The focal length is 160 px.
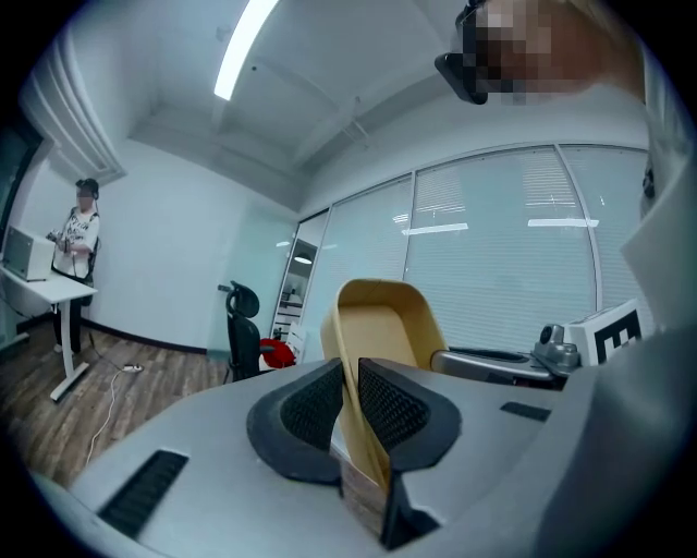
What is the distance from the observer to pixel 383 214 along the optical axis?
4.210 ft

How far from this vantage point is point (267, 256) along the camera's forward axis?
227.6 cm

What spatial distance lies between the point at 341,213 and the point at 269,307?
1740mm

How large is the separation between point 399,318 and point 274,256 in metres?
2.538

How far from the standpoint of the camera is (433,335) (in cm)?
14.2

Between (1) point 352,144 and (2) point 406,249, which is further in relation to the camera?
(1) point 352,144

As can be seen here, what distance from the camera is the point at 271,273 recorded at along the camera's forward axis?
7.673 ft

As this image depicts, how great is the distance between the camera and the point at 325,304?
149.0 centimetres

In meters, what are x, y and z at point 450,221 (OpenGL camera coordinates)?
(0.599, 0.338, -0.880)

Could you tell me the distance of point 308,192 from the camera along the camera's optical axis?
2.580 m

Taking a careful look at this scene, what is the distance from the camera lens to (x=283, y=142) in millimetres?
2083

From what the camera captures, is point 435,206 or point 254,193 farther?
point 254,193

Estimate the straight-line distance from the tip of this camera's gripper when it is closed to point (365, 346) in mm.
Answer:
30

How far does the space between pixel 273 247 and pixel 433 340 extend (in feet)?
8.477

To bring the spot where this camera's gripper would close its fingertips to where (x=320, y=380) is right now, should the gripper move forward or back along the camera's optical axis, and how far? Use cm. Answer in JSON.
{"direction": "back", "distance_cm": 2.9}

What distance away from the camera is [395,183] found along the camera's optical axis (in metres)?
1.282

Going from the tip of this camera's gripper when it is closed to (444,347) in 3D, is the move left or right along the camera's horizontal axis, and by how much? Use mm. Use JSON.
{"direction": "right", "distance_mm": 80}

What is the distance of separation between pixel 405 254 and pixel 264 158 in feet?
8.800

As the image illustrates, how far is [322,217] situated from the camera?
214.8 centimetres

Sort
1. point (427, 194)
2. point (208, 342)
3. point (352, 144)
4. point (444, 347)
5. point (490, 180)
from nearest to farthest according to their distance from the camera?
point (444, 347)
point (490, 180)
point (427, 194)
point (208, 342)
point (352, 144)

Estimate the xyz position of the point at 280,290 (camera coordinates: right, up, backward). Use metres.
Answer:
(-1.093, -0.199, -2.422)

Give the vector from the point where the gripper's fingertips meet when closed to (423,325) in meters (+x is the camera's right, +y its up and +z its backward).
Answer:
(0.061, 0.007, -0.038)

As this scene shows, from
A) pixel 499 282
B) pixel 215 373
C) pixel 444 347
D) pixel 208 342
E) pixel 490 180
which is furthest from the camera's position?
pixel 208 342

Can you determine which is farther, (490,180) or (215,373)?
(215,373)

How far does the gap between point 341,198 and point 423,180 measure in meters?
0.960

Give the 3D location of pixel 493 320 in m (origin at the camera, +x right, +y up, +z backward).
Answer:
(0.667, -0.203, -0.614)

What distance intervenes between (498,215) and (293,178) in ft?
9.496
